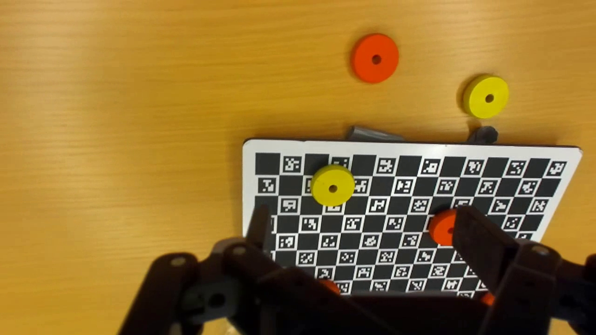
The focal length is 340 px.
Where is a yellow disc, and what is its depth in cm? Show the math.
Location: (332, 183)
Edges: (310, 185), (354, 185)
Span in the image = 354 - 310 = 44 px
Physical span ~ 3.7 cm
Depth = focal length * physical span / span in the image = 340 * 3.7 / 44 = 28.6 cm
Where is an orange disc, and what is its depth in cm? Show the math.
Location: (375, 54)
Edges: (375, 34), (375, 83)
Span in the image = 83 - 34 = 49 px
Physical span ~ 3.6 cm
Depth = focal length * physical span / span in the image = 340 * 3.6 / 49 = 25.0 cm
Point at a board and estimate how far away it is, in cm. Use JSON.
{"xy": [361, 243], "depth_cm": 32.6}
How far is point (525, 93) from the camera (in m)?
0.299
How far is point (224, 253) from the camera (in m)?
0.113
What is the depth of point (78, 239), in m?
0.304
